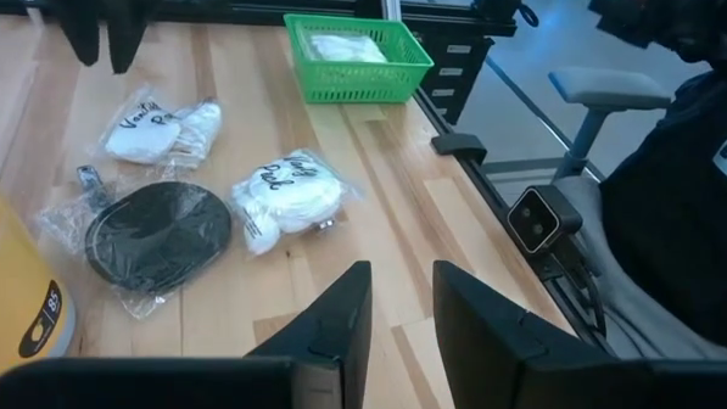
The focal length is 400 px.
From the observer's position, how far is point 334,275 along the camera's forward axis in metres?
0.297

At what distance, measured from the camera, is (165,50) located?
1.542 ft

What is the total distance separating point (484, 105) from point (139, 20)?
2.128 metres

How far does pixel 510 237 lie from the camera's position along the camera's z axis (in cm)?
35.5

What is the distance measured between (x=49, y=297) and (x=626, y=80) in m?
0.938

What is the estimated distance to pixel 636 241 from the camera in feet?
2.040

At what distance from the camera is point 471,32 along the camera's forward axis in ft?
2.154

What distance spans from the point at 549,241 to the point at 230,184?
0.890 ft

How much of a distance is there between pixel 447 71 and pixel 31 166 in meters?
0.594

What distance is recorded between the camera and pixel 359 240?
1.064 ft

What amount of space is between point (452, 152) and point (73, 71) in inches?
15.91

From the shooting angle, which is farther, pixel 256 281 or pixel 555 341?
pixel 256 281

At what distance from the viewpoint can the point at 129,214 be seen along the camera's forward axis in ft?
0.900

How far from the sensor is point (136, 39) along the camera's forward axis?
0.996 ft

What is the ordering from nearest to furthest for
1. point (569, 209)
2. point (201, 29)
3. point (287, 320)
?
point (287, 320)
point (569, 209)
point (201, 29)

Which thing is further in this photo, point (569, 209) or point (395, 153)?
point (395, 153)

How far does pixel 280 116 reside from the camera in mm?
422

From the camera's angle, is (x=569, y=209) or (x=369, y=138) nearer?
(x=569, y=209)

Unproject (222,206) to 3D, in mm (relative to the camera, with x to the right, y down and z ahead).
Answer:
(-111, 2, 311)

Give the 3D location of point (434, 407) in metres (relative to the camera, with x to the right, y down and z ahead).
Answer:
(0.044, 0.127, 0.243)

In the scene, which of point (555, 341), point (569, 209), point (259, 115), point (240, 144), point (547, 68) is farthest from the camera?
point (547, 68)

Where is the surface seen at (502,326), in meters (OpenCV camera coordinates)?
(0.024, 0.021, 0.067)

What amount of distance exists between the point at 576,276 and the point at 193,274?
29.0cm
